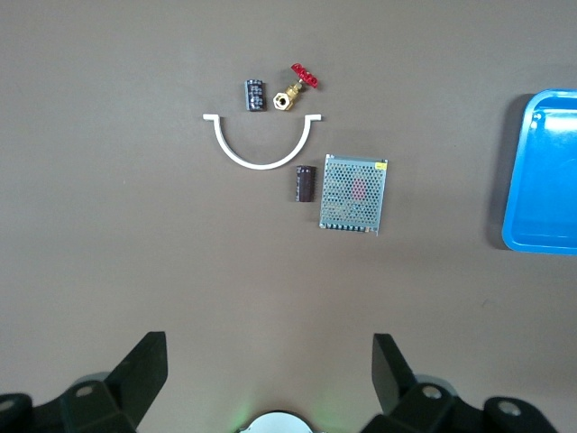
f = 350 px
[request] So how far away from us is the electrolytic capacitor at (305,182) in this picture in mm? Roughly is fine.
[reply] 600 mm
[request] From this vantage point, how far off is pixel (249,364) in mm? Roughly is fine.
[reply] 703 mm
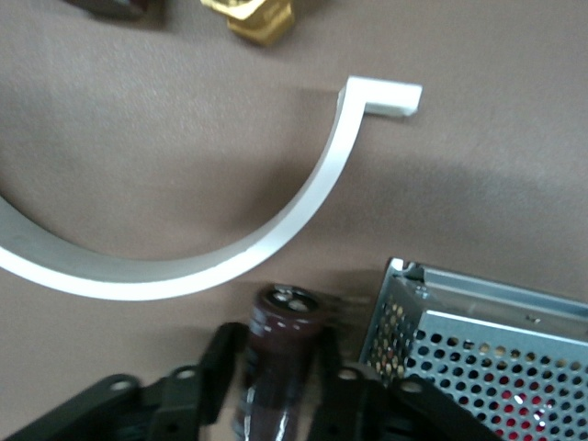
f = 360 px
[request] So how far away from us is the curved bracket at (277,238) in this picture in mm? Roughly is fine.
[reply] 126 mm
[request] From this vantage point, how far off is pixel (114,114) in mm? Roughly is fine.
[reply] 136 mm
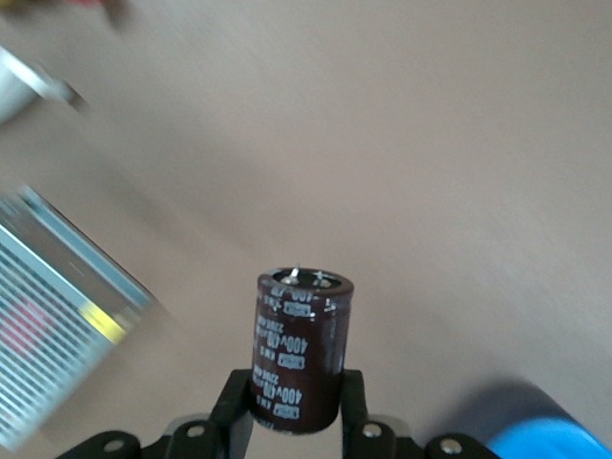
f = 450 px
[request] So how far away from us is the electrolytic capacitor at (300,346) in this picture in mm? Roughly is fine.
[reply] 132 mm
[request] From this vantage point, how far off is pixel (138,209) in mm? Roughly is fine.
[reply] 273 mm
